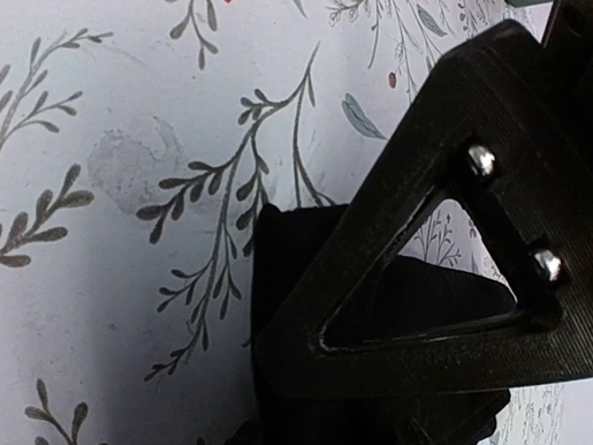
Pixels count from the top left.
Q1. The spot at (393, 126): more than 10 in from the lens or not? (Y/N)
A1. N

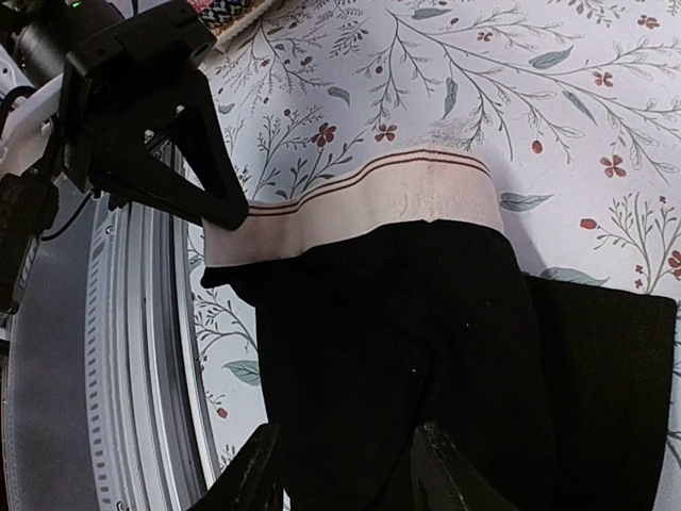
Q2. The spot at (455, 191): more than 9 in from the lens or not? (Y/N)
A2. N

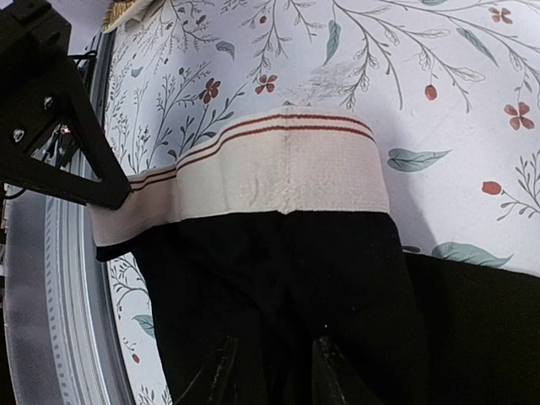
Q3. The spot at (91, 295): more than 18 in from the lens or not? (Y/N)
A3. N

